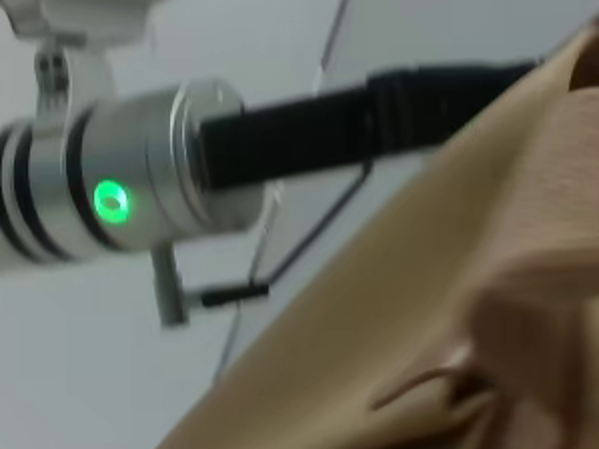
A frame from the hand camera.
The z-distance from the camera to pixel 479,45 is 0.93 metres.
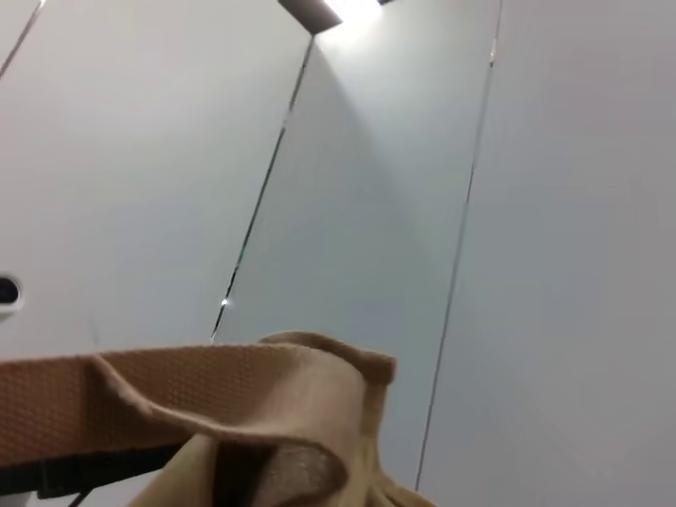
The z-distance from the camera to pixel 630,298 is 0.59 metres.
